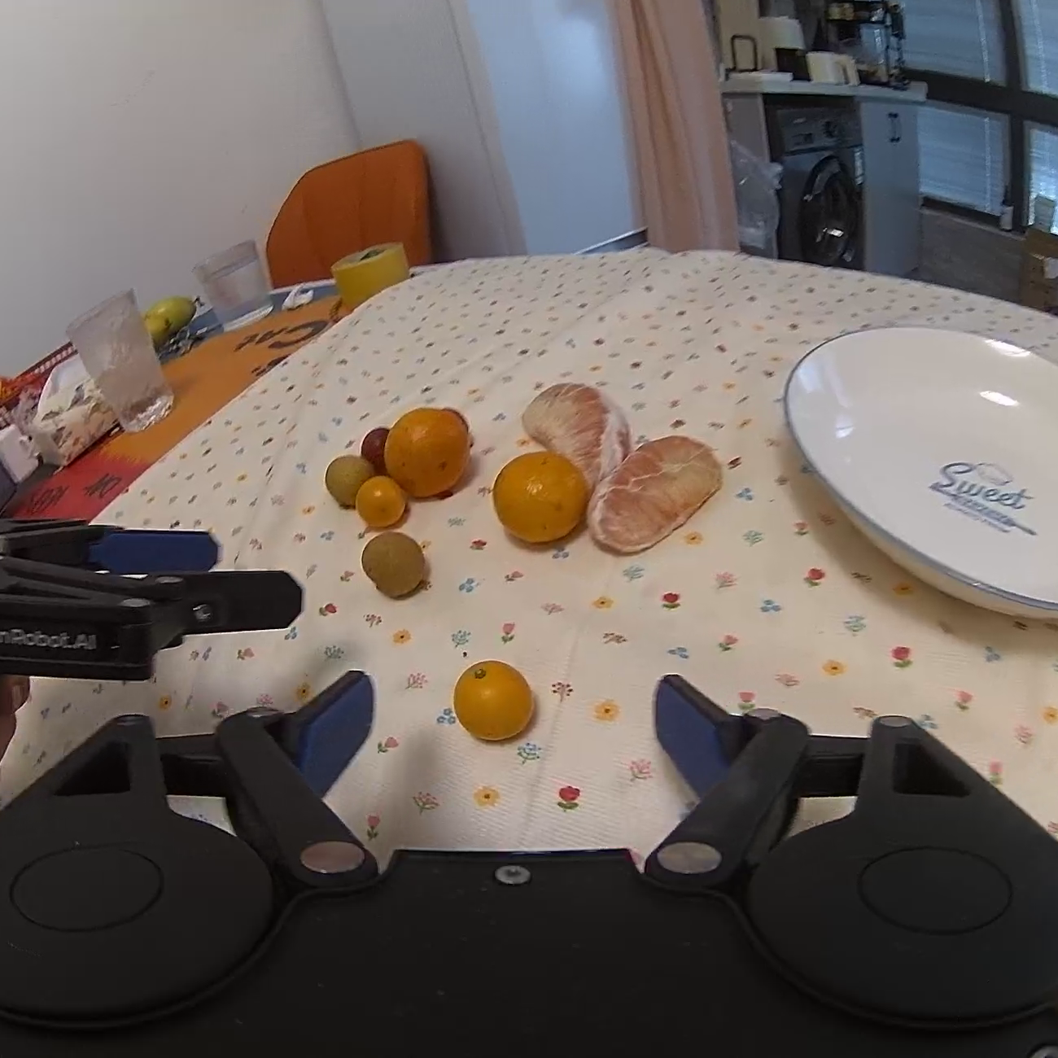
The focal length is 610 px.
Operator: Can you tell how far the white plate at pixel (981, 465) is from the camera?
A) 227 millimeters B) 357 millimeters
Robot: A)
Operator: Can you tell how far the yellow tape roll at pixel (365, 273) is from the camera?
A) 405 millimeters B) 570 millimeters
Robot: B)
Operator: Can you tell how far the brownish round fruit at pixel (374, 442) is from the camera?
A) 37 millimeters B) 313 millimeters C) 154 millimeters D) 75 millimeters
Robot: B)
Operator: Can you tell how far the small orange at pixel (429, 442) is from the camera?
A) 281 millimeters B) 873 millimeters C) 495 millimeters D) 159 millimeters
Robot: A)
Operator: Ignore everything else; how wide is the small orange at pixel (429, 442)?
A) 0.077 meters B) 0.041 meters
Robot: B)
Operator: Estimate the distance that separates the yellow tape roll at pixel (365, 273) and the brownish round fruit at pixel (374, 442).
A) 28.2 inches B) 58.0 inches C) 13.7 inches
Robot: C)
